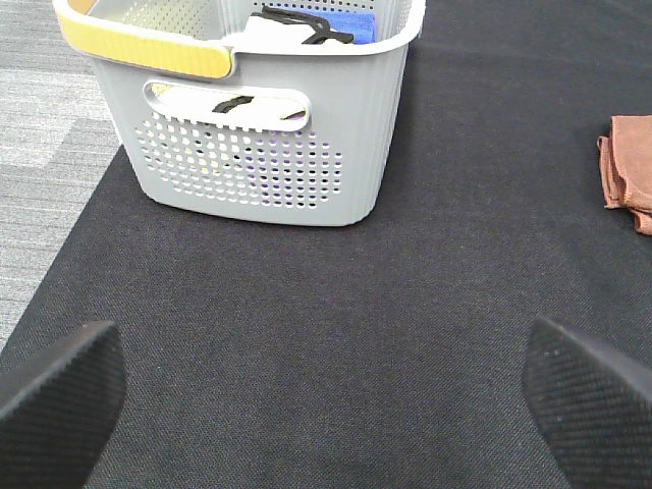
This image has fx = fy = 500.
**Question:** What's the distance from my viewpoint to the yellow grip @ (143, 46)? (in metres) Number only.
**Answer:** 0.324

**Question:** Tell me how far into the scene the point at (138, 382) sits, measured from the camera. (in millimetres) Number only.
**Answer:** 368

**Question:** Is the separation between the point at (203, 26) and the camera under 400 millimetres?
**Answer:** Nope

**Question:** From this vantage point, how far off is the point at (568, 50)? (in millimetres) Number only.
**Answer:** 671

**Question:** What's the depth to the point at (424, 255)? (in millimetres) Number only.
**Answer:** 447

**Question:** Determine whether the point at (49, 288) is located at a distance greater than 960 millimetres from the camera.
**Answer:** Nope

